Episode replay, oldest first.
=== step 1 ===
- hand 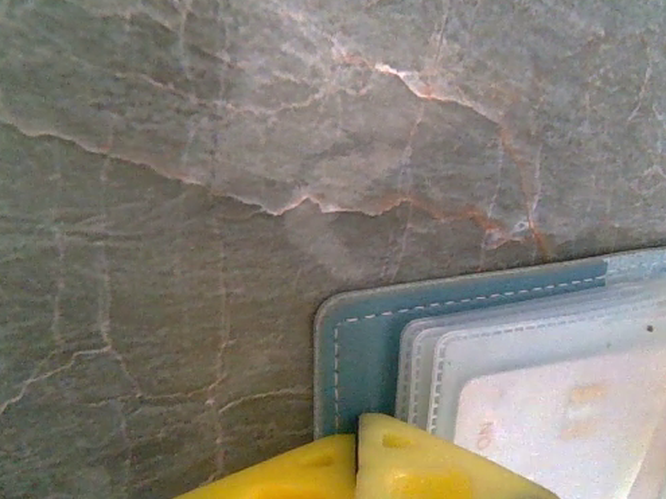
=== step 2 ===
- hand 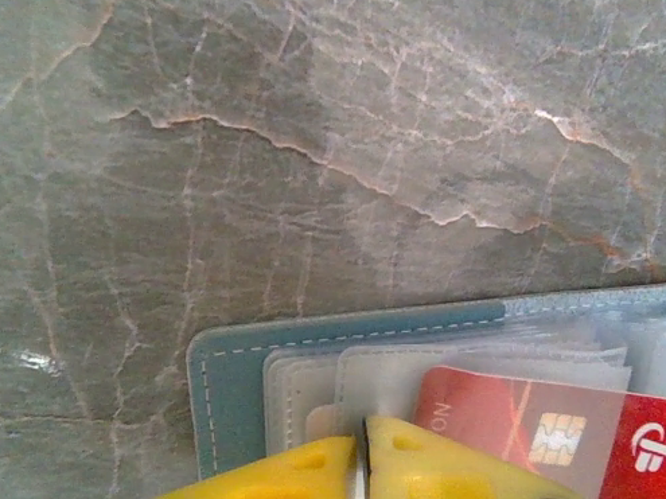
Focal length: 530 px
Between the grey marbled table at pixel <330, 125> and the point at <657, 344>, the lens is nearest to the grey marbled table at pixel <330, 125>.
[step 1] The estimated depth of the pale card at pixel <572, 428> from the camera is 0.11m.
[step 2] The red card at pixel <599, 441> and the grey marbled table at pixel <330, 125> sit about 0.07m from each other.
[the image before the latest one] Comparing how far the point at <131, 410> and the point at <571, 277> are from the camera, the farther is the point at <571, 277>.
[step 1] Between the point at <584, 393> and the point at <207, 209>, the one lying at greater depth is the point at <584, 393>.
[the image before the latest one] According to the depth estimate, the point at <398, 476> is 0.07m from the camera.
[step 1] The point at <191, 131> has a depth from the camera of 0.07m.
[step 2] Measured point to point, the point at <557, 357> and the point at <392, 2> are 0.07m apart.
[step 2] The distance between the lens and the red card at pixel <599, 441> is 0.09m.
